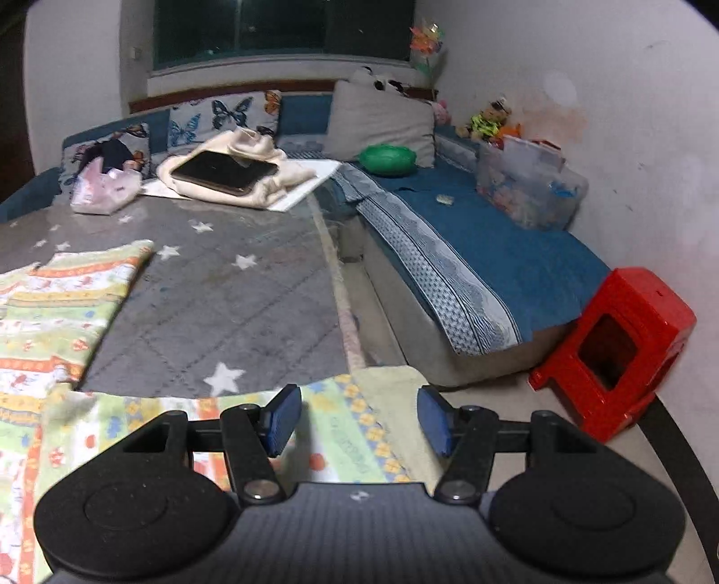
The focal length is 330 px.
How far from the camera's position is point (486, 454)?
6.9cm

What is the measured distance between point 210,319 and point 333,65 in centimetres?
247.7

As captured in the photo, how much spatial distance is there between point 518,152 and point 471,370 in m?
0.826

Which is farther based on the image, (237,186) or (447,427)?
(237,186)

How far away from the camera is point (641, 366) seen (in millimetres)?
621

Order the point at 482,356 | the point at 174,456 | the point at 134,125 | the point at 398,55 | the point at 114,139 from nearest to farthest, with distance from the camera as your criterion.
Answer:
the point at 174,456 → the point at 482,356 → the point at 114,139 → the point at 134,125 → the point at 398,55

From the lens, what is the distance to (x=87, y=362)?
6.73 inches

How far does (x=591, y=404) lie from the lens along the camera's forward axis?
77.6cm

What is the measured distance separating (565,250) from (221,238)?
1.128m

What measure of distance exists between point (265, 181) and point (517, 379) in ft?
3.251

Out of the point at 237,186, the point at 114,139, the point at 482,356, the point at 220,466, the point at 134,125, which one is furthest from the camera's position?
the point at 134,125

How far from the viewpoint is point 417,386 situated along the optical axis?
0.177 metres

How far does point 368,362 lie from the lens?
202 mm

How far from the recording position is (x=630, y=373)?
25.76 inches

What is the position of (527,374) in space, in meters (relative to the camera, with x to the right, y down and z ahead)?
(0.577, 0.218, 1.034)

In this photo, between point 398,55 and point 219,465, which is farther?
point 398,55

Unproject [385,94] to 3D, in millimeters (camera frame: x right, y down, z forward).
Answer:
(145, -1192, 1562)

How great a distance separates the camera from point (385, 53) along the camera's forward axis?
2.050m

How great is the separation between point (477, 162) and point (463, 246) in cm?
60.1

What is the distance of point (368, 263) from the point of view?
130.7 centimetres

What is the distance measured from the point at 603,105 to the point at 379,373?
1.371 metres

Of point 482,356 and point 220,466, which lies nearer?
point 220,466

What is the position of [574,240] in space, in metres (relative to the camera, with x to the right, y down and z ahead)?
(0.838, -0.277, 1.093)
